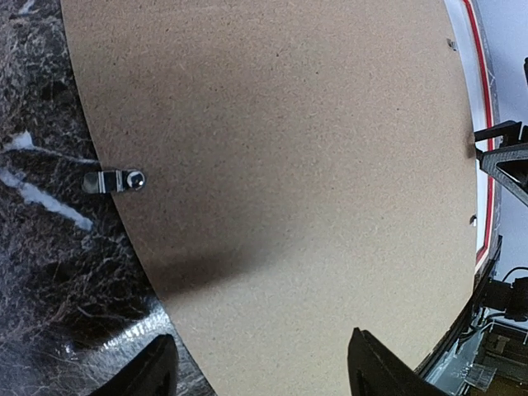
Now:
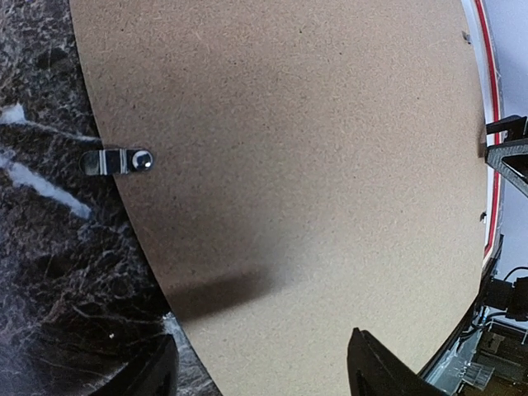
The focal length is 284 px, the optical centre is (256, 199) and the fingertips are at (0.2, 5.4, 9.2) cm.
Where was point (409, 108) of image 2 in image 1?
[388, 120]
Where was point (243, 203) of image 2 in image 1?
[226, 215]
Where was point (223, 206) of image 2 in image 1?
[208, 218]
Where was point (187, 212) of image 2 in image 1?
[176, 224]
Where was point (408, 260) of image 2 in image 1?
[392, 264]
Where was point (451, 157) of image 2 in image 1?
[435, 164]
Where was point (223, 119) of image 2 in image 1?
[206, 141]
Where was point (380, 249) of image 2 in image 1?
[362, 254]
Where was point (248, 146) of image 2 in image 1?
[229, 164]
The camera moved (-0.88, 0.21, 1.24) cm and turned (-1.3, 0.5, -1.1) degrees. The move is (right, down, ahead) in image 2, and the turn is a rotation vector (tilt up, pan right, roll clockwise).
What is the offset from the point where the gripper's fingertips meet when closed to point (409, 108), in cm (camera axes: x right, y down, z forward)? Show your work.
Match in image 1: (388, 120)
Lens distortion: too large to triangulate
Estimated depth ≈ 15.1 cm
Right of the camera ≈ 9.4 cm
Down from the camera ≈ -5.6 cm
Offset = (right, down, depth) − fingertips = (9.4, -5.6, 15.1) − (0.2, 5.4, 9.2) = (9.2, -11.0, 5.9) cm
Is that point where the fingertips would close? no
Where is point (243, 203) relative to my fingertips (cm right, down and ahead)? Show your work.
Match in image 1: (226, 215)
Lens distortion: small
Corrected for the turn = (226, 215) rotated by (1.3, -0.5, 1.1) degrees = (223, 208)
Parallax in x = 223 − 243 = -20 px
Pixels from centre = 223 − 256 = -33 px
Depth = (focal length × move right − pixels from centre × move ahead) / parallax = (284 × (-0.88) − (-33) × 1.24) / (-20) = (-249.92 − (-40.92)) / (-20) = -209 / (-20) = 10.4 cm
Right of the camera = (x − centre x) × depth / focal length = (243 − 256) × 10.4 / 284 = -0.5 cm
Down from the camera = (y − centre y) × depth / focal length = (203 − 199) × 10.4 / 284 = 0.1 cm
Offset = (right, down, depth) − fingertips = (-0.5, 0.1, 10.4) − (0.2, 5.4, 9.2) = (-0.7, -5.3, 1.2) cm
Is that point where the fingertips would close? no
